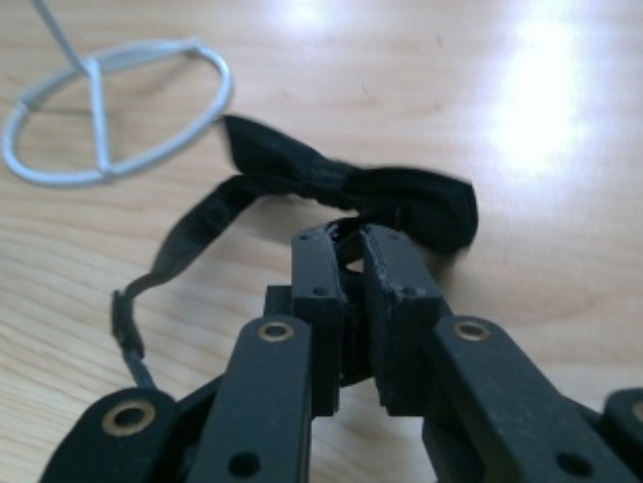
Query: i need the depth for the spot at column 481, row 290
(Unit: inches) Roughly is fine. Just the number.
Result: 6
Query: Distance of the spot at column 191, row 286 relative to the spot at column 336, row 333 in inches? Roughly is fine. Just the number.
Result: 4
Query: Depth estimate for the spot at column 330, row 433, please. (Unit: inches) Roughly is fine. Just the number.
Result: 5
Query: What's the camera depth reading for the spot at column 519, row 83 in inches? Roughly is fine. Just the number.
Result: 9
